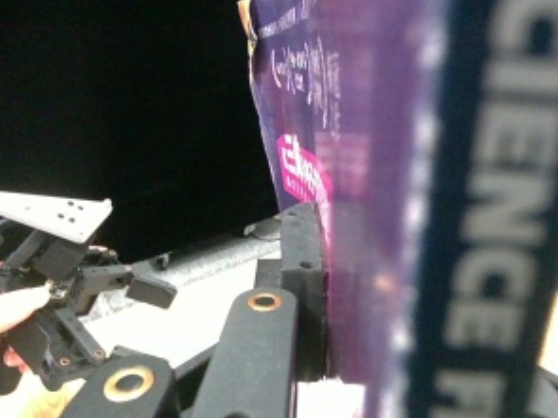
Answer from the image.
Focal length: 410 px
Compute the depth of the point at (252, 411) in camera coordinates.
~0.05 meters
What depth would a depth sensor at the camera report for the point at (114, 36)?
~1.13 meters
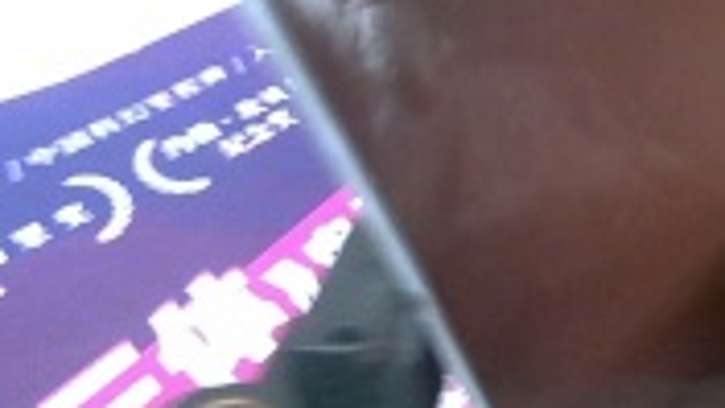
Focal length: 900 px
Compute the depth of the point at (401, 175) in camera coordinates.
~0.08 meters
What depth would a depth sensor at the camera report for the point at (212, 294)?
~0.14 meters
